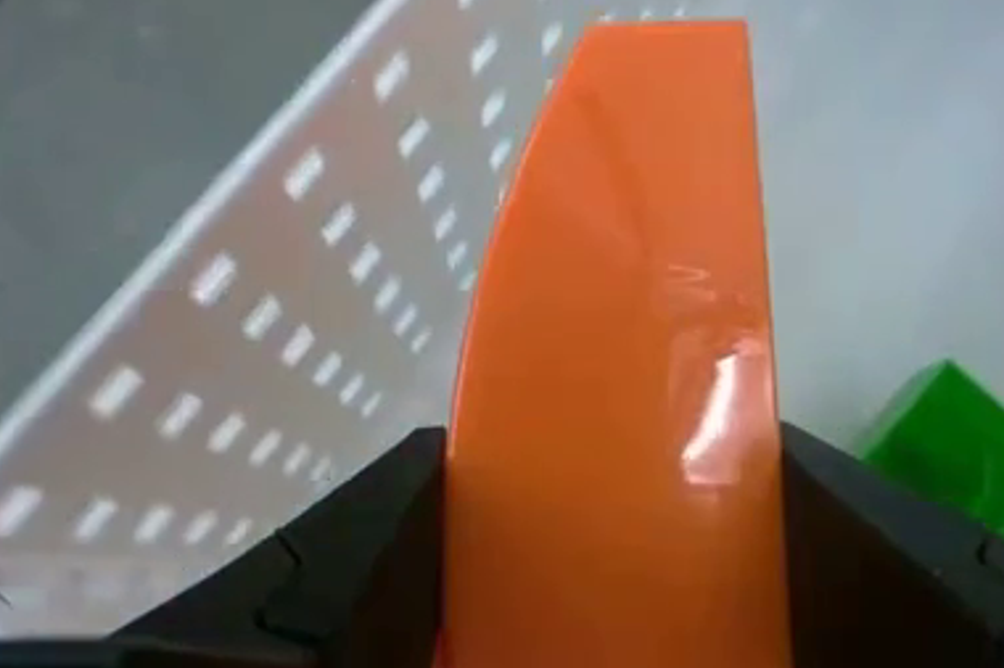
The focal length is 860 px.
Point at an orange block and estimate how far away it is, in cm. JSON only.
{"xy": [601, 355], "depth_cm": 9.4}
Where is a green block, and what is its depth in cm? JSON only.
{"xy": [963, 450], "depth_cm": 17.9}
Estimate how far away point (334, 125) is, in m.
0.12
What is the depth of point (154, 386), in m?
0.12
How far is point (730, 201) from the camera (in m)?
0.10
